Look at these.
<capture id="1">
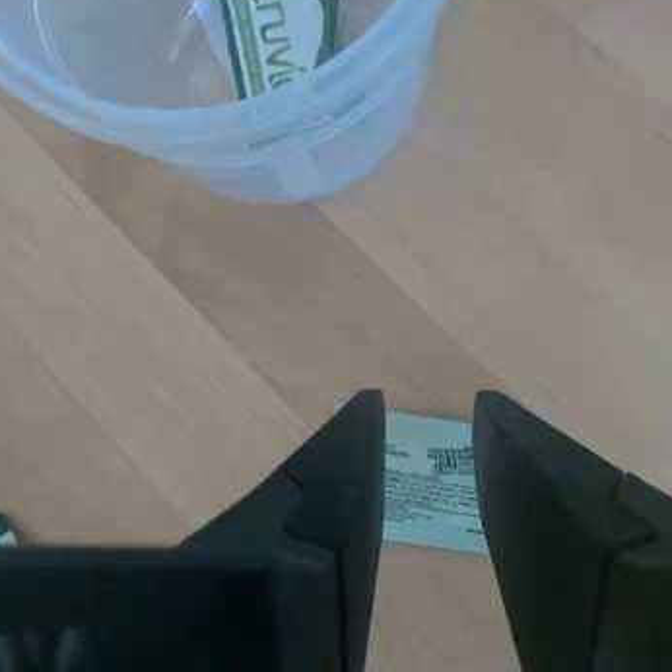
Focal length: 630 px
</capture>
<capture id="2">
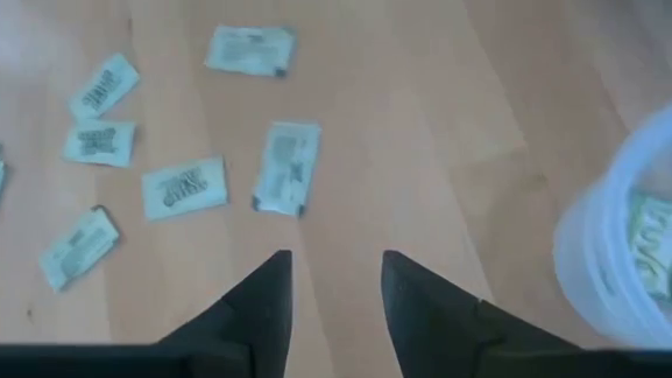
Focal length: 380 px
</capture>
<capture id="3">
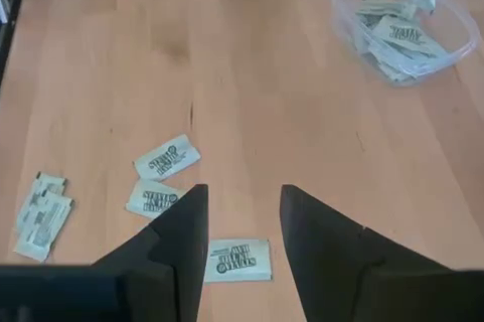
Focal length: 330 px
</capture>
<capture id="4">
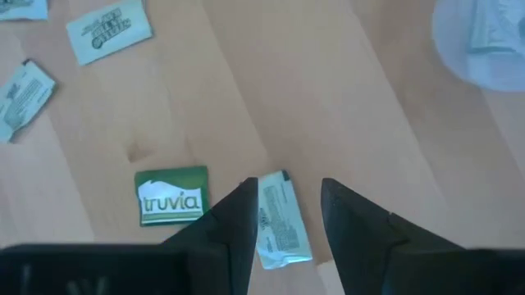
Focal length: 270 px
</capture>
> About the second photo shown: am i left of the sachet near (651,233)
yes
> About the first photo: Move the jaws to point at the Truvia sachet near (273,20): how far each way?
left 38 mm; up 74 mm
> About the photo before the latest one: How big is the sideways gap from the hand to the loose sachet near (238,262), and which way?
right 17 mm
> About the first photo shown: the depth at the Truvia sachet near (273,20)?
195 mm
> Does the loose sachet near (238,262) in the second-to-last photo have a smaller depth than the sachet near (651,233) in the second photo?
no
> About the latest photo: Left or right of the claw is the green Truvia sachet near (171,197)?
left
